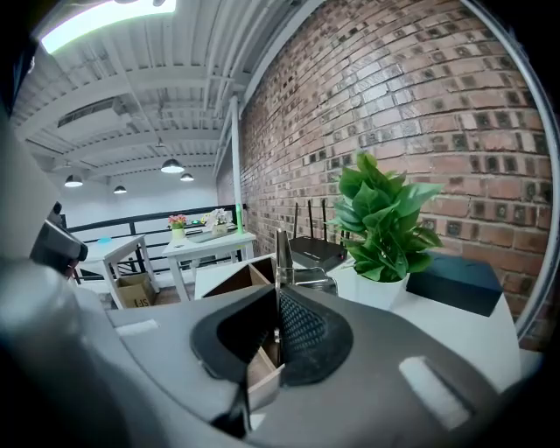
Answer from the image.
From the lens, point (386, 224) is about sixteen centimetres away.
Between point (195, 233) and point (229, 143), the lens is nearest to point (195, 233).
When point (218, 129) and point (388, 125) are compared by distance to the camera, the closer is point (388, 125).
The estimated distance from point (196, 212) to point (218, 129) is two hundred forty-four centimetres.
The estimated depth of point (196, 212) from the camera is one hundred forty-eight centimetres.
